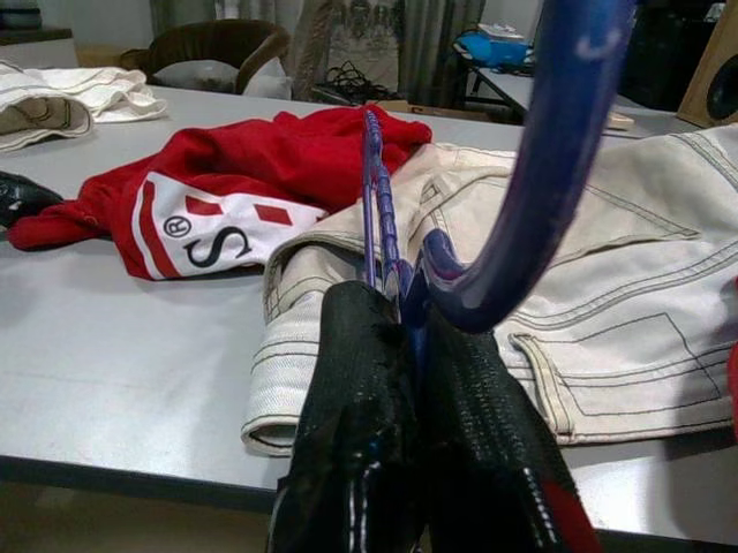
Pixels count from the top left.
Hey, which is nearer the camera, the spot at x=622, y=158 or the spot at x=671, y=386?
a. the spot at x=671, y=386
b. the spot at x=622, y=158
Answer:
a. the spot at x=671, y=386
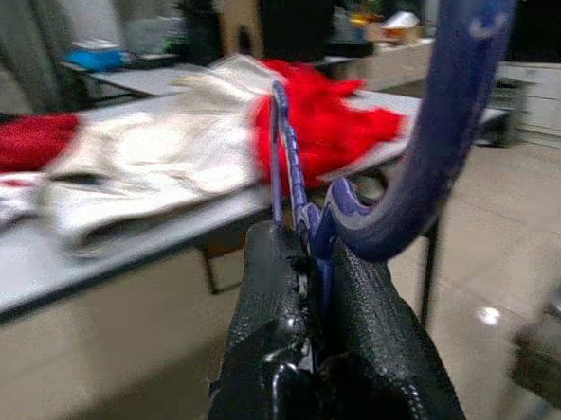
Hey, which is nearer the camera, the spot at x=245, y=169 or the spot at x=216, y=108?
a. the spot at x=216, y=108
b. the spot at x=245, y=169
Answer:
b. the spot at x=245, y=169
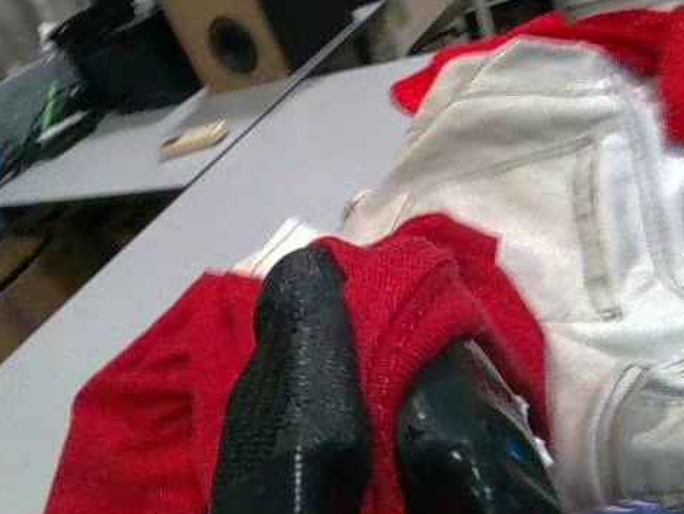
Hey, which is nearer the camera, the spot at x=154, y=9 or the spot at x=355, y=369?
a. the spot at x=355, y=369
b. the spot at x=154, y=9
Answer:
a. the spot at x=355, y=369
